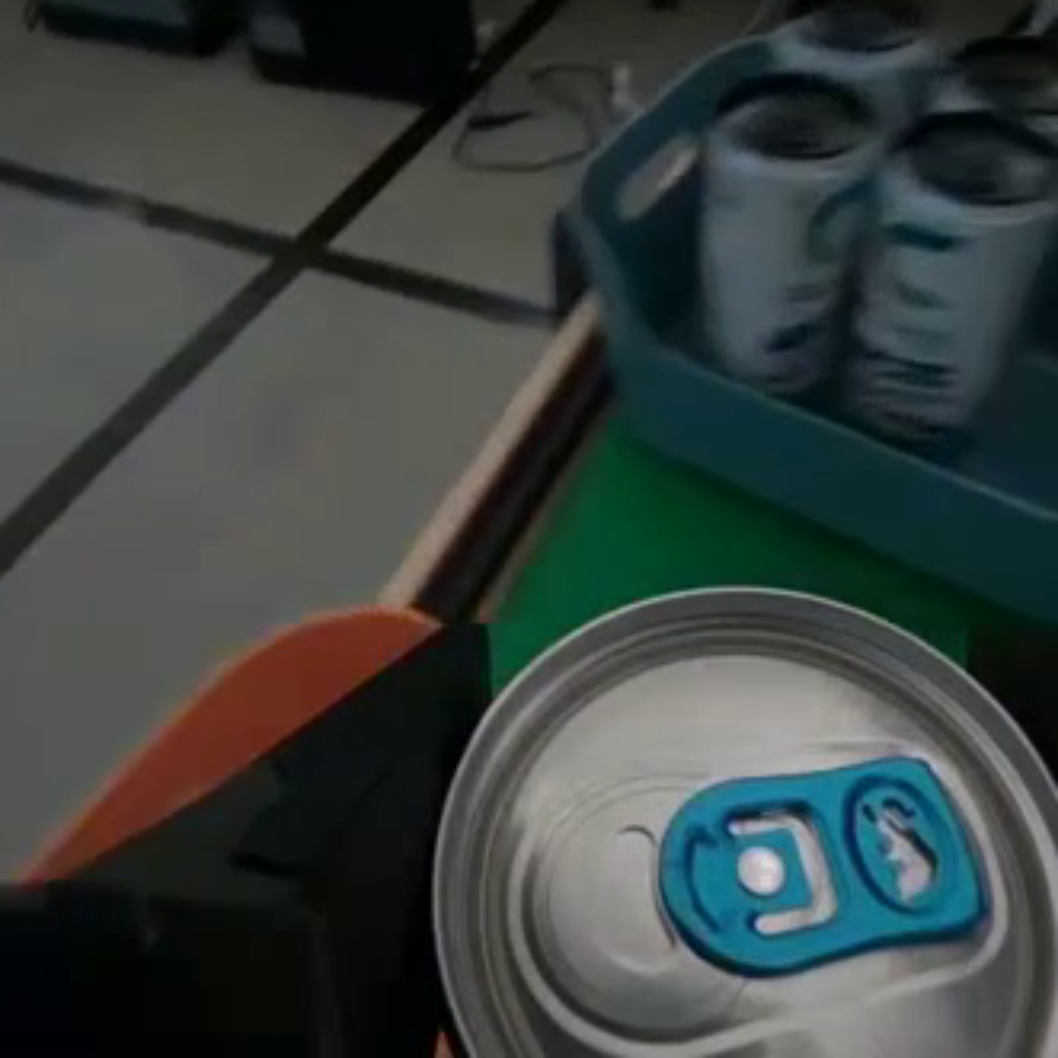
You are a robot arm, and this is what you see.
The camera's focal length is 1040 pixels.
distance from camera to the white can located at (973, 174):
330 mm.
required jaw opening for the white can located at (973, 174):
54 mm.
